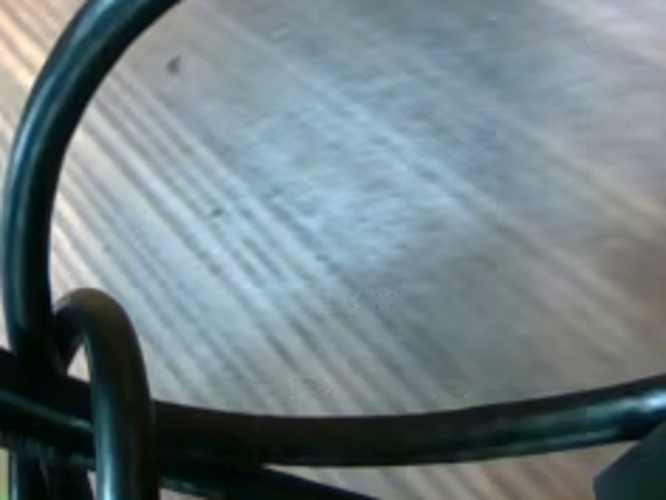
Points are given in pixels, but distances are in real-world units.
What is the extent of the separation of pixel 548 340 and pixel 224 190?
0.231 feet

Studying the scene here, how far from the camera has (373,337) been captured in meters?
0.158

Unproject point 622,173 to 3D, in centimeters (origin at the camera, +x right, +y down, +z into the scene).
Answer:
(3.4, -0.9, 12.3)

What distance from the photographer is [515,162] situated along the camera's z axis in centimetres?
13.3

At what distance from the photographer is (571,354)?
0.133m

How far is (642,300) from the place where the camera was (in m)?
0.125

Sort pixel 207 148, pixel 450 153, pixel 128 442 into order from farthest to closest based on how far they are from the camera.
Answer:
pixel 207 148 > pixel 450 153 > pixel 128 442

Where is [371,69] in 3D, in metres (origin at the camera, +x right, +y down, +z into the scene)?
(0.005, -0.028, 0.147)

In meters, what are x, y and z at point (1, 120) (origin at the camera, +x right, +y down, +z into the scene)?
(-0.091, -0.036, 0.241)

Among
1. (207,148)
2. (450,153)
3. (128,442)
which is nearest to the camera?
(128,442)

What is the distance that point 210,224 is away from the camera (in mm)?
183

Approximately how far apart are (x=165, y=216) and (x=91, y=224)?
3.2 centimetres

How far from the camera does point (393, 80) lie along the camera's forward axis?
144 millimetres

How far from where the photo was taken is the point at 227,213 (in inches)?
7.05

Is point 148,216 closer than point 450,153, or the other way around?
point 450,153

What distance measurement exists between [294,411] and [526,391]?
2.03 inches

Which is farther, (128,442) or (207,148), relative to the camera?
(207,148)

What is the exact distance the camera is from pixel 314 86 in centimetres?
15.6

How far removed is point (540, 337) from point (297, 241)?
1.88 inches

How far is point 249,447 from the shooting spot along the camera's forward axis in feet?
0.351

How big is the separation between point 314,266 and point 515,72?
51 mm

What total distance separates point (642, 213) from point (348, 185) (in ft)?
0.158
